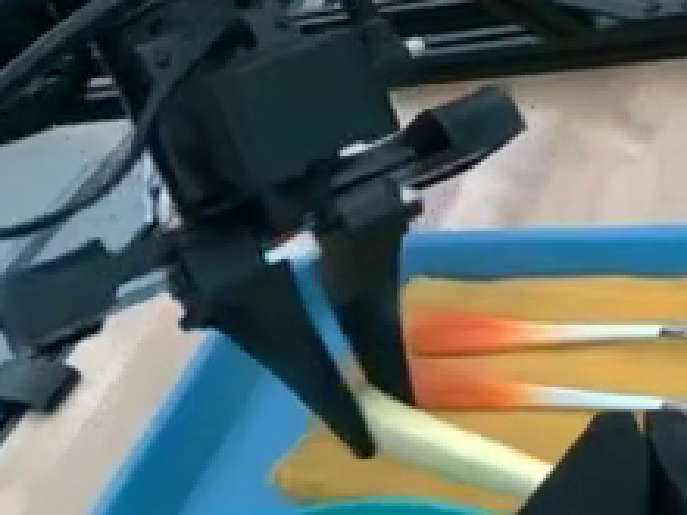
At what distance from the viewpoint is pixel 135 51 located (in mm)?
316

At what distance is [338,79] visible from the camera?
0.962ft

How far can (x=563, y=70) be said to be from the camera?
0.537 meters

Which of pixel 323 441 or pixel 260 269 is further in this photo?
pixel 323 441

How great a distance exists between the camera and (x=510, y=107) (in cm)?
35.7

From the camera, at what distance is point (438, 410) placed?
38.7 centimetres

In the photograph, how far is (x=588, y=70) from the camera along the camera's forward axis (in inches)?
20.76

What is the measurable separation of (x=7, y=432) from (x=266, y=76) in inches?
11.85

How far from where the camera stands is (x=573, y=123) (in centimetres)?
49.9

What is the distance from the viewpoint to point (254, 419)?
442mm

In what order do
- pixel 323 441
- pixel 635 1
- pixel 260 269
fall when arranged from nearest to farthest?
1. pixel 260 269
2. pixel 323 441
3. pixel 635 1

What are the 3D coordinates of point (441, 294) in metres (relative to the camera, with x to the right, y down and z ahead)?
(0.043, 0.016, 0.433)

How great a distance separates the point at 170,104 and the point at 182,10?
0.029 metres

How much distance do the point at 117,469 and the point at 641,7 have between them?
33.3 cm

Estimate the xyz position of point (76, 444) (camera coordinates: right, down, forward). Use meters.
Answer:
(-0.118, 0.085, 0.488)

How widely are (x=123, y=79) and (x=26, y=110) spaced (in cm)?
4.1

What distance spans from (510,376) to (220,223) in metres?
0.129

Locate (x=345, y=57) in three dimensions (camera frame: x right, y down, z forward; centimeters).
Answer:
(0.2, -5.7, 29.3)

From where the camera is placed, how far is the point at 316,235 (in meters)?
0.336

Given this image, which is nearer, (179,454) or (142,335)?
(179,454)

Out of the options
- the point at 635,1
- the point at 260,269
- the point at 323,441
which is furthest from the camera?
the point at 635,1

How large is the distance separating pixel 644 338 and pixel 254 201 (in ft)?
0.504
